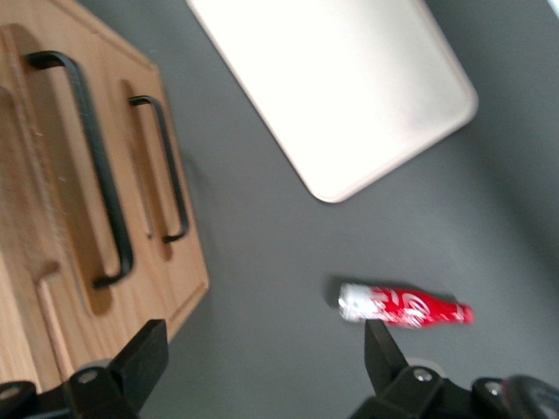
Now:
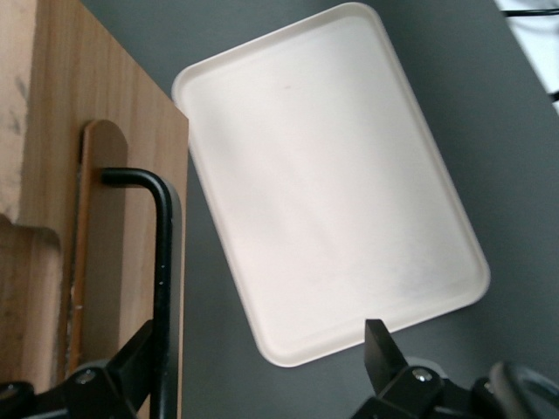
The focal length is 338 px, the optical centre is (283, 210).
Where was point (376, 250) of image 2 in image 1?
[385, 98]
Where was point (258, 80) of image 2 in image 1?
out of view
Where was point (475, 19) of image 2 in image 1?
out of view
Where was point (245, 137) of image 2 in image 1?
[260, 26]
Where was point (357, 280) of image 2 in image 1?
[375, 125]
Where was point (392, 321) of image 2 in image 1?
[407, 152]
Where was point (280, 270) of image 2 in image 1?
[314, 131]
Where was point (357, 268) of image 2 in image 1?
[374, 115]
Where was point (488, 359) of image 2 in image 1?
[481, 161]
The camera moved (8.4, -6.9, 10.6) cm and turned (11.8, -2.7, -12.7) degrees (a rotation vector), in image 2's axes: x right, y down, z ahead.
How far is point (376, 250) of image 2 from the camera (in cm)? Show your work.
In image 1: (385, 98)
Lens distortion: small
With the camera's turn undone = (385, 98) rotated by (-11.8, 2.7, 12.7) degrees = (412, 195)
Parallax in y = 195 - 250 = -55 px
Pixels from centre = 195 - 210 = -15 px
Depth = (focal length · move down - pixels from centre · move ahead) / parallax = (338 · (-6.9) - (-15) · 10.6) / (-55) = (-2332.2 - (-159)) / (-55) = -2173.2 / (-55) = 39.5 cm
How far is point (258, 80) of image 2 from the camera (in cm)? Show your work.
In image 1: out of view, so can't triangulate
Depth ≈ 41.7 cm
